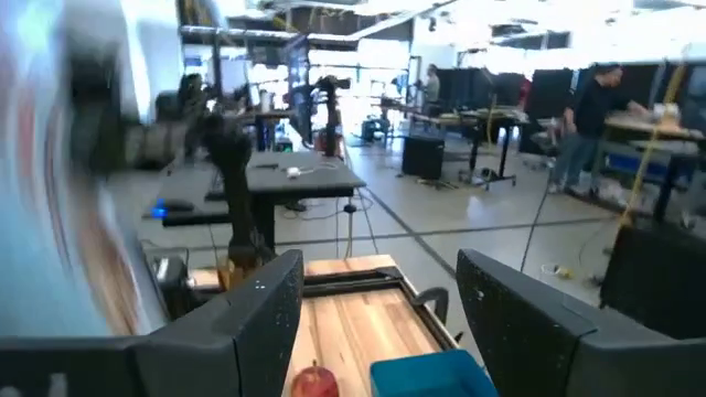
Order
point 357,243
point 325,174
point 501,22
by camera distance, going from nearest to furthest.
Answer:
point 325,174 < point 357,243 < point 501,22

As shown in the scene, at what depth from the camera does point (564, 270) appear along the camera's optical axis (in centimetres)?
280.3

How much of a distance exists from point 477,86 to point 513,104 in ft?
1.725

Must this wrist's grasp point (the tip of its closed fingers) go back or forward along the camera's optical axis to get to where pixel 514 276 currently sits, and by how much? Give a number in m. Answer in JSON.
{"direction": "back", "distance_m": 0.026}

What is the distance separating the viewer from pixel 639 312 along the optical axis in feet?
6.815

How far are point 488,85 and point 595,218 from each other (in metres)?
2.040

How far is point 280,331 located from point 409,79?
568.8cm

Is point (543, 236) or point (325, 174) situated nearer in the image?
point (325, 174)

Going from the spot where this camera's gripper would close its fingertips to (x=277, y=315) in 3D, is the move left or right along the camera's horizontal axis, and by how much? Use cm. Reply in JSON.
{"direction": "left", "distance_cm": 2.6}

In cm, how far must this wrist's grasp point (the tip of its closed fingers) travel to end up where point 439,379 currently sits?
63.4

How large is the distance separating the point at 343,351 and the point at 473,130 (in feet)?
15.296

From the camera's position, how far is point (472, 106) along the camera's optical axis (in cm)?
488.3

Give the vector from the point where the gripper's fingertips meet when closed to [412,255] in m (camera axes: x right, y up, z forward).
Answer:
(0.512, -0.433, 2.890)

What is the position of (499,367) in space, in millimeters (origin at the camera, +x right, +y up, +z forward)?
(35, -39, 83)

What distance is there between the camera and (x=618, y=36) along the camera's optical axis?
180.74 inches

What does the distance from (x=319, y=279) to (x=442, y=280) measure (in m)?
1.885

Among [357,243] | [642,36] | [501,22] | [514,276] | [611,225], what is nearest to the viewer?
[514,276]

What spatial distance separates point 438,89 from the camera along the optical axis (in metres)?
5.200

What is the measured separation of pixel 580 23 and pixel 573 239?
3255 mm

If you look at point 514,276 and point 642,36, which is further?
point 642,36

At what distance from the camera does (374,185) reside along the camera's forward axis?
16.129ft

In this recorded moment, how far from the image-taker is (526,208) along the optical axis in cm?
409.5

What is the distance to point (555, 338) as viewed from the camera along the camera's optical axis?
64mm

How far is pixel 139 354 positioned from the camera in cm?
3.5

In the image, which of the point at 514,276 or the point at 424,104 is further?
the point at 424,104

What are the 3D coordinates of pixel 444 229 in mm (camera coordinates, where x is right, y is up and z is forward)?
(926, -280, 3506)

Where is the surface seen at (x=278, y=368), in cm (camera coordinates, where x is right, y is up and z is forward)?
(-1.6, -3.8, 8.1)
